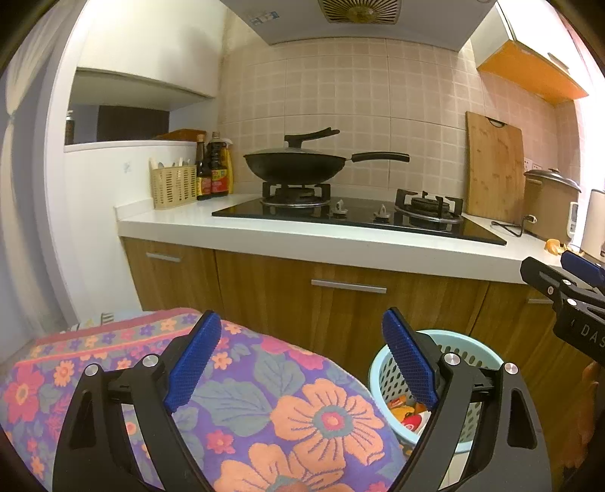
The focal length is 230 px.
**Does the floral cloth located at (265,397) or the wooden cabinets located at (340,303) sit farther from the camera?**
the wooden cabinets

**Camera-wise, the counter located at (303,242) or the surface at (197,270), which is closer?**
the counter located at (303,242)

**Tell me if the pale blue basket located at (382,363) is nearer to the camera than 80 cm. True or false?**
true

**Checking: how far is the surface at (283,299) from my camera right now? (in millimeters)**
approximately 499 mm

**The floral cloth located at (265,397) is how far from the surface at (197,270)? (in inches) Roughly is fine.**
approximately 16 in

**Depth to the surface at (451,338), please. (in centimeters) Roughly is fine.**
approximately 38 cm

